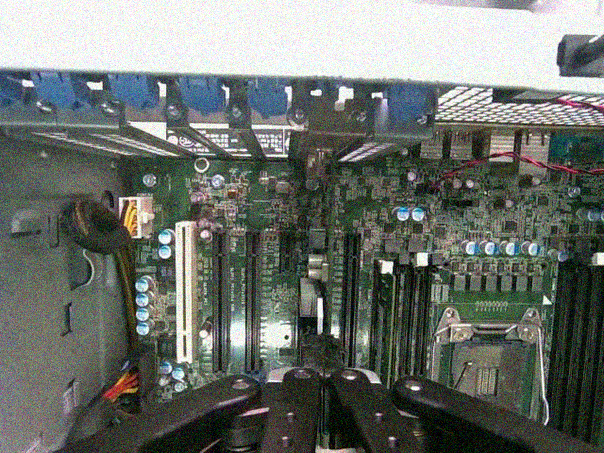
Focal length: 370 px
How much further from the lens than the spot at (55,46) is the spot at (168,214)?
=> With the spot at (55,46) set to zero depth, the spot at (168,214) sits at 15.1 centimeters.
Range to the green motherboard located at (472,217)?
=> Along the camera's viewing axis, the green motherboard located at (472,217) is 23.7 centimeters out.
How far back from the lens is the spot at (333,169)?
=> The depth of the spot at (333,169) is 22.8 centimeters.
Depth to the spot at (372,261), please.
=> The scene depth at the spot at (372,261) is 23.7 centimeters.
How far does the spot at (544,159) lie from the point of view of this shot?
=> The spot at (544,159) is at a depth of 20.7 centimeters.
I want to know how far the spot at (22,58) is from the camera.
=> From the look of it, the spot at (22,58) is 7.9 centimeters from the camera.
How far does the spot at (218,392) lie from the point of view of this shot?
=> The camera sees the spot at (218,392) at a depth of 9.6 centimeters.
